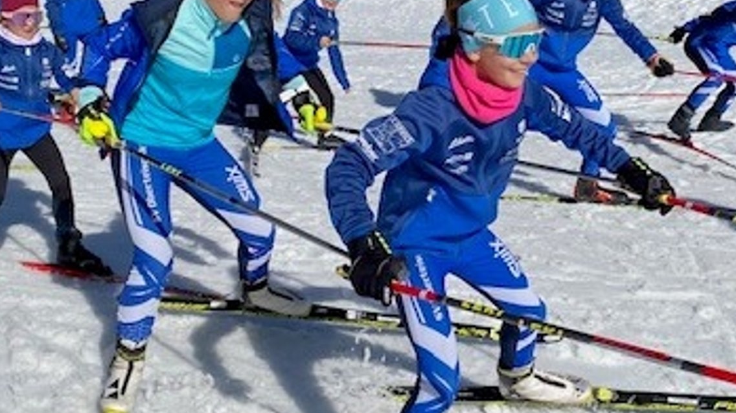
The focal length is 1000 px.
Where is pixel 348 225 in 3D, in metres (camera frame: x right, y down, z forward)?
(-0.07, 0.06, 3.40)

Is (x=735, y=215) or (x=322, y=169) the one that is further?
(x=322, y=169)

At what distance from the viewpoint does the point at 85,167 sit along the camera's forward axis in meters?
10.4

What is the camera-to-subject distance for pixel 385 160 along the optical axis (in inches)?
140

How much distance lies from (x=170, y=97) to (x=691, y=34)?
8619mm

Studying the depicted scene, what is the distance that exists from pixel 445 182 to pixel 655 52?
19.0 feet

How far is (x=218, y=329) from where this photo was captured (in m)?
5.90

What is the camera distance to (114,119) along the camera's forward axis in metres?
5.00

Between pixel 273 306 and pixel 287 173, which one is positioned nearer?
pixel 273 306

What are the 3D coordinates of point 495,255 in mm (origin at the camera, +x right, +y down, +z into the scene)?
(526, 201, 4110)

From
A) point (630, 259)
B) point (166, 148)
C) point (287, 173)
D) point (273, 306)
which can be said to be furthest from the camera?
point (287, 173)

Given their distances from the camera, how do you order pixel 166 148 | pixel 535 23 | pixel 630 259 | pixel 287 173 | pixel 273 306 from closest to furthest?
pixel 535 23 < pixel 166 148 < pixel 273 306 < pixel 630 259 < pixel 287 173

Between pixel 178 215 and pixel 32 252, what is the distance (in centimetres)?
143

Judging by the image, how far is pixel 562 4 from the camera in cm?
840

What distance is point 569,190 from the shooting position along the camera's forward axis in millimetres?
9640

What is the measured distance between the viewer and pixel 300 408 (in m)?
4.93

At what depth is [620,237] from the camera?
794 centimetres

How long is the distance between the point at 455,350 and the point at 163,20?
207 centimetres

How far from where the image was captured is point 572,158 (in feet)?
36.2

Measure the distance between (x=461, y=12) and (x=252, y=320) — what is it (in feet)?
9.72

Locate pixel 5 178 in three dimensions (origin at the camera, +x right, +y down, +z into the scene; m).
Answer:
(-2.36, -0.18, 6.56)

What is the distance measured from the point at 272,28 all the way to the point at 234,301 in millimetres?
1789

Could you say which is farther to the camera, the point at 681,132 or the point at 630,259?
the point at 681,132
